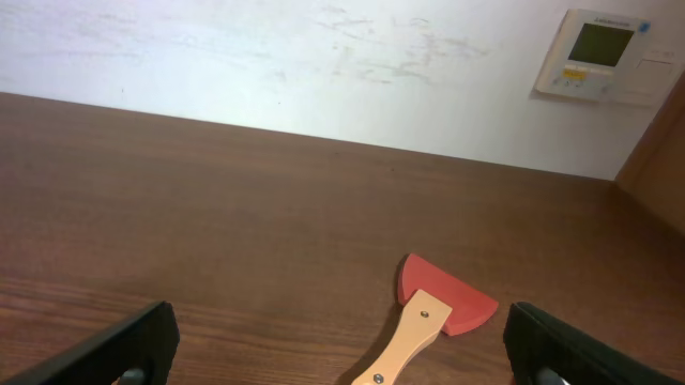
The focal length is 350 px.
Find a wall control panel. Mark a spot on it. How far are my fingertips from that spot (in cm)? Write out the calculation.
Where the fingertips would meet: pixel (338, 319), depth: about 9.5 cm
Wall control panel: pixel (599, 54), depth: about 54.4 cm
Forward = object depth - fingertip depth = 54.4 - 9.5 = 44.9 cm
Right of the fingertips: about 41.3 cm
Down from the fingertips: about -25.3 cm
Straight-line distance = sqrt(forward^2 + right^2 + down^2) = sqrt(44.9^2 + 41.3^2 + (-25.3)^2) = 66.0 cm
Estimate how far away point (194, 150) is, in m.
0.520
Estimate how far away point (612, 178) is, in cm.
67.3
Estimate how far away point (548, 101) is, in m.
0.595
